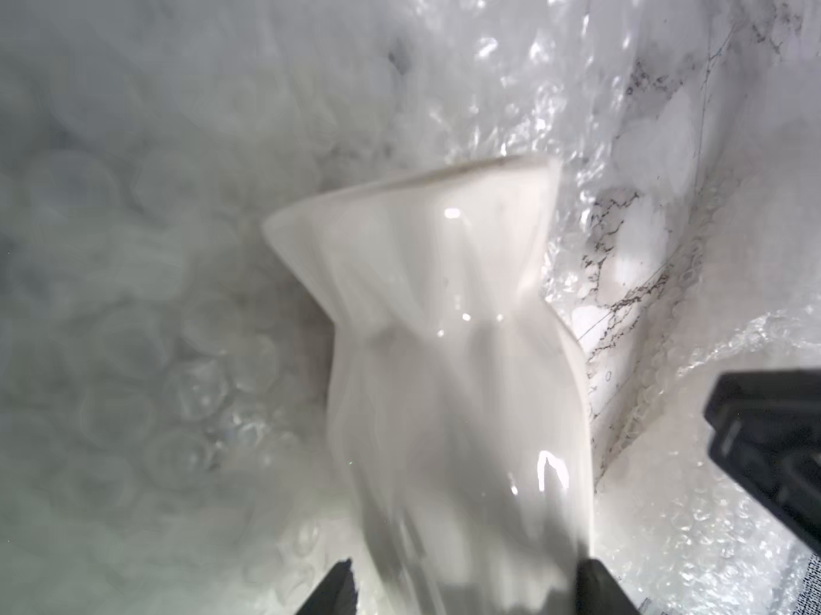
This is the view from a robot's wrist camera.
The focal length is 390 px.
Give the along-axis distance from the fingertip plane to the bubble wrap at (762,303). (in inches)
4.9

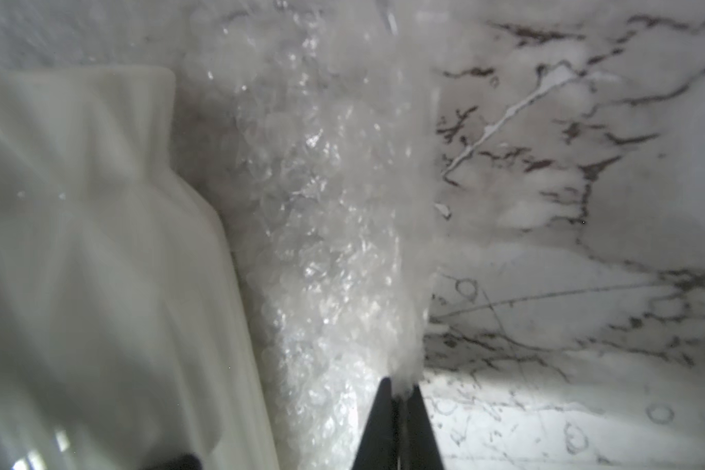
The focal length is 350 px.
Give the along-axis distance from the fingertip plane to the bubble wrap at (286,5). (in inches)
1.1

